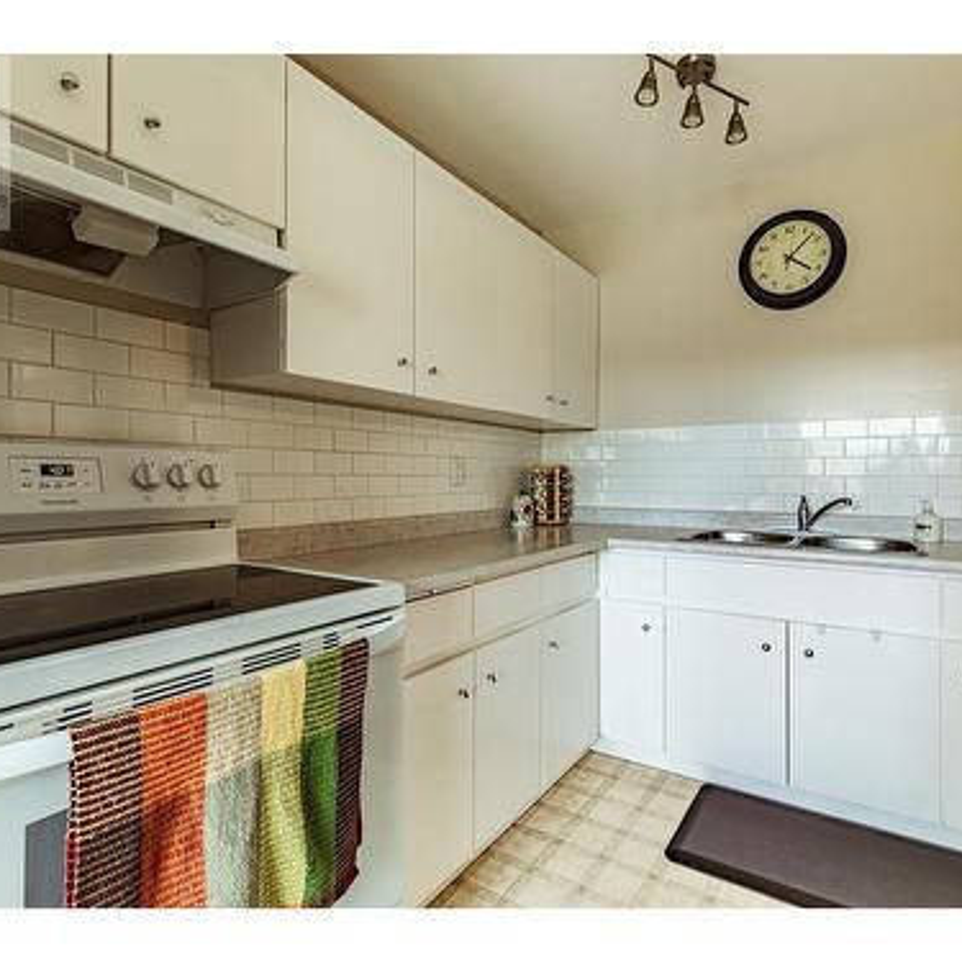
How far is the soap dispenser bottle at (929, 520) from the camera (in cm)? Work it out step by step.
Edge pixels: (927, 498), (927, 543)
Actual size ≈ 16.0 cm
Size in the image = 543 − 498 = 45 px
Focal length ≈ 590 px
Distance from the camera = focal length × actual size / size in the image = 590 × 16.0 / 45 = 209.8 cm
